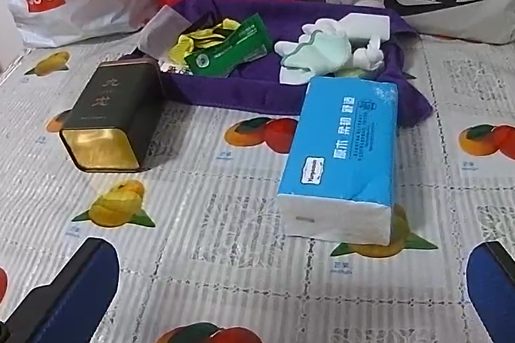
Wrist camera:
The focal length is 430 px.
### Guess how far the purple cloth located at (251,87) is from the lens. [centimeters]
Maybe 45.7 cm.

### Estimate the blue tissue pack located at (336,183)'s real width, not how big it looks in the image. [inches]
3.3 in wide.

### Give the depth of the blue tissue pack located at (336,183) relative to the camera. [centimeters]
31.5 cm, roughly.

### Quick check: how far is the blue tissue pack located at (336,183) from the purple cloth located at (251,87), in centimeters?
~18.2 cm

